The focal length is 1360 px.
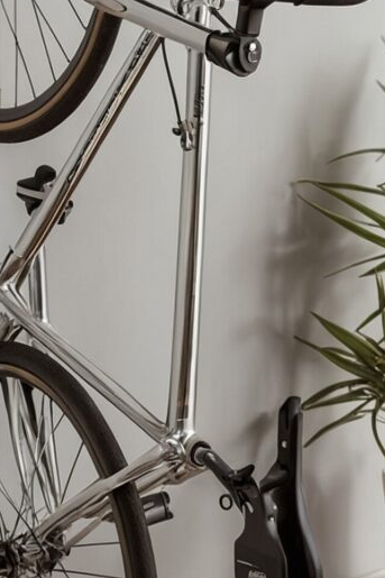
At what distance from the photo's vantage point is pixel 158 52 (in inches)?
96.1

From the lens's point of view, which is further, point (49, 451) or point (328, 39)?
point (328, 39)

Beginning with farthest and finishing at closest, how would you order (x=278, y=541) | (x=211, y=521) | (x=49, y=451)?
(x=211, y=521)
(x=49, y=451)
(x=278, y=541)

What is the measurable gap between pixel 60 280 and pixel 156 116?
0.36 meters

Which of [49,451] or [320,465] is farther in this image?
[320,465]

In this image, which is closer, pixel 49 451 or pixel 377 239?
pixel 49 451

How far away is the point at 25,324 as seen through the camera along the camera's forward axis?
1960mm

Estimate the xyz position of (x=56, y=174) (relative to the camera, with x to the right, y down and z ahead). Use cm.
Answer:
(-22, -18, 218)

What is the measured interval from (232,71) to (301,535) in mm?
587

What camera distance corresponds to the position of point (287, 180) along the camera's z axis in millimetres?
2712

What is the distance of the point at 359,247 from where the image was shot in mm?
2882

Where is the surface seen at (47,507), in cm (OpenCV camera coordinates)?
(-22, 33, 208)

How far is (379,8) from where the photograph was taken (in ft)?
9.43

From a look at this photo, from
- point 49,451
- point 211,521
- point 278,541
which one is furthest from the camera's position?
point 211,521

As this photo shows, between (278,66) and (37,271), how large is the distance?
0.82 metres

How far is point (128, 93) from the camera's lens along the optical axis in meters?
1.85

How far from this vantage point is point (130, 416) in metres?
1.81

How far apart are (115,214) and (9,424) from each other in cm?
45

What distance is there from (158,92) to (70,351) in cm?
72

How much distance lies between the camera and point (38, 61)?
2.22m

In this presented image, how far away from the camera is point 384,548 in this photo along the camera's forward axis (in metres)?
3.00

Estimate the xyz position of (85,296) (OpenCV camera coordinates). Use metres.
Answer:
(-0.19, 0.01, 2.36)

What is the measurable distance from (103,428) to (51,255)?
560 millimetres
